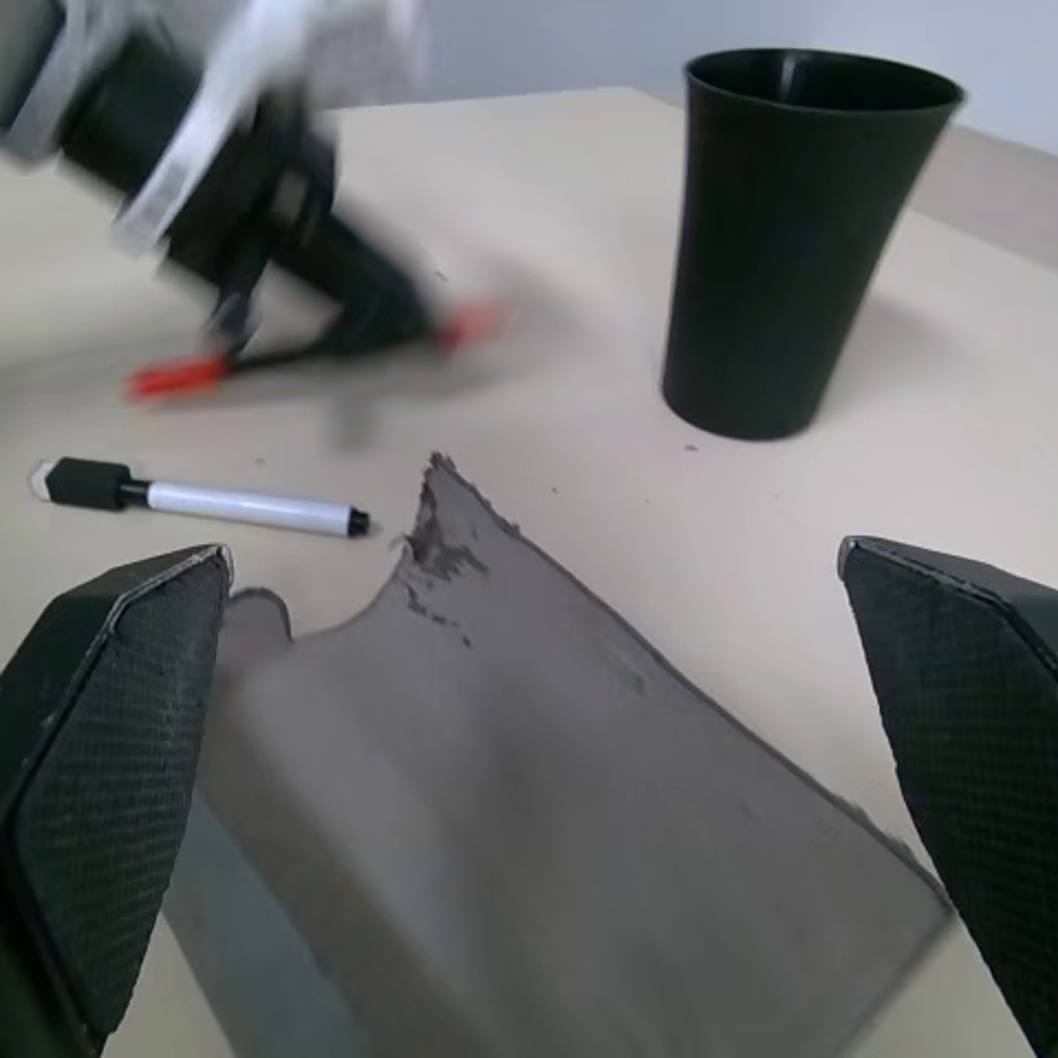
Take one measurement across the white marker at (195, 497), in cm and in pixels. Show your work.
Physical size ≈ 11.3 cm
Edge pixels: (31, 477), (368, 519)
Apparent size = √((368 − 31)² + (519 − 477)²) = 340 px
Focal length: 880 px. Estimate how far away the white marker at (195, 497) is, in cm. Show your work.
Distance from the camera = focal length × physical size / apparent size = 880 × 11.3 / 340 = 29.2 cm
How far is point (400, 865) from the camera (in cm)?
18.5
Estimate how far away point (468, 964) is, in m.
0.169
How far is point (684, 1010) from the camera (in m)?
0.165
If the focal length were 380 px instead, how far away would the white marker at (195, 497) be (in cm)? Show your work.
Distance from the camera = focal length × physical size / apparent size = 380 × 11.3 / 340 = 12.6 cm
